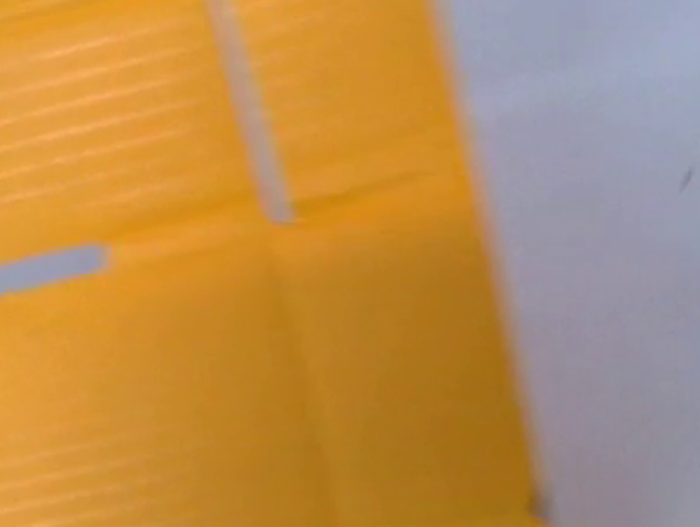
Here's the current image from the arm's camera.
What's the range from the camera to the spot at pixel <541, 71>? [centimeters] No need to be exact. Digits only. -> 32
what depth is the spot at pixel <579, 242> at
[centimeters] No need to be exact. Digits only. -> 28
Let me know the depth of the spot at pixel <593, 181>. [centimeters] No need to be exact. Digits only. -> 29
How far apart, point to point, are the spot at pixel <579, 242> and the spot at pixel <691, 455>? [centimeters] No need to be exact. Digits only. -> 7
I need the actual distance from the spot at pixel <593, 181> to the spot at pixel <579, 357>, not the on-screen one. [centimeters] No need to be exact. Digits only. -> 6
